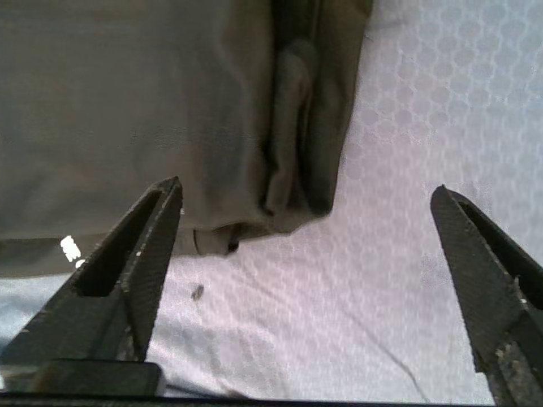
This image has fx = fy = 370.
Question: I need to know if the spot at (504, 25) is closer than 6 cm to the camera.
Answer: No.

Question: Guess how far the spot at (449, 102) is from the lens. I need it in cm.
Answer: About 13.7 cm.

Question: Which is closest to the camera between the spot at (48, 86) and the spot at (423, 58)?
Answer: The spot at (423, 58).

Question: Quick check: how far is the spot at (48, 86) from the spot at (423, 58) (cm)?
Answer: About 16.3 cm.

